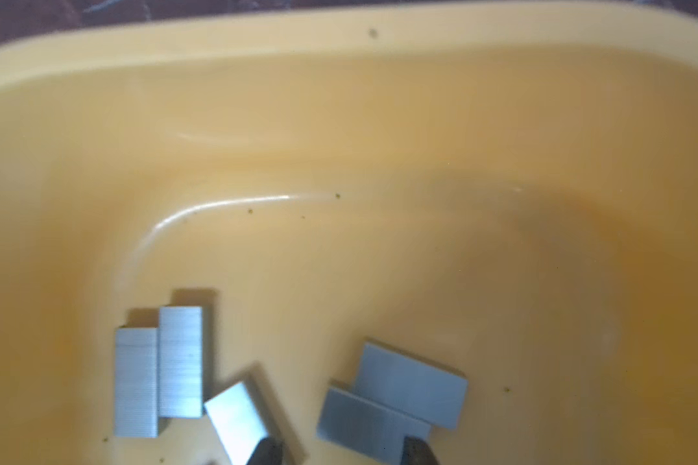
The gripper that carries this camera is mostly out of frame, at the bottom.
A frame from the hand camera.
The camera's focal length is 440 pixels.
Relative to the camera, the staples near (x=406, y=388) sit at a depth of 111 mm.
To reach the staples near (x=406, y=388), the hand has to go right.
